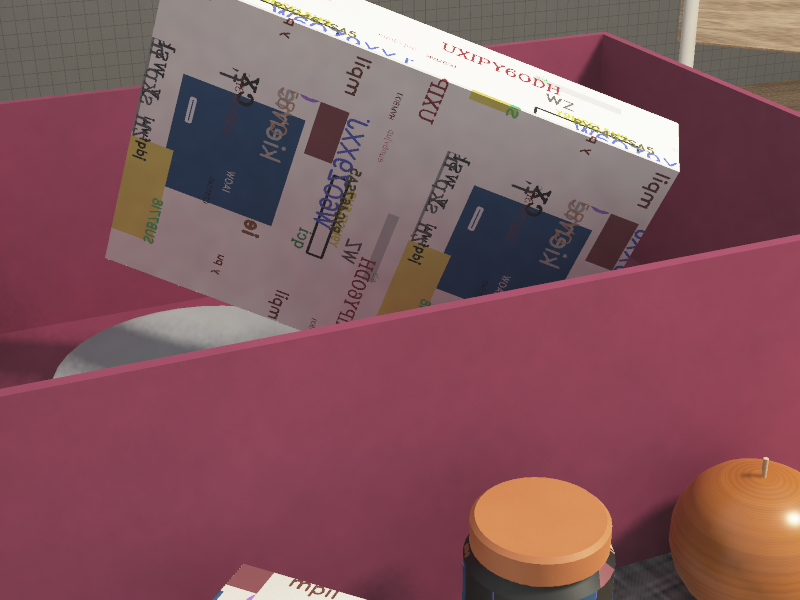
the jar at (x=538, y=543) depth from viewpoint - 47.9cm
distance from camera to point (x=559, y=226) - 65.4cm
sensor-to-box at (x=371, y=164) distance - 65.1cm
farther from camera (point (x=565, y=255) vs point (x=107, y=356)) - point (x=107, y=356)
estimated 3D distance, the box at (x=371, y=164) to the jar at (x=538, y=543) - 25.4cm
point (x=772, y=510) observed depth - 54.5cm
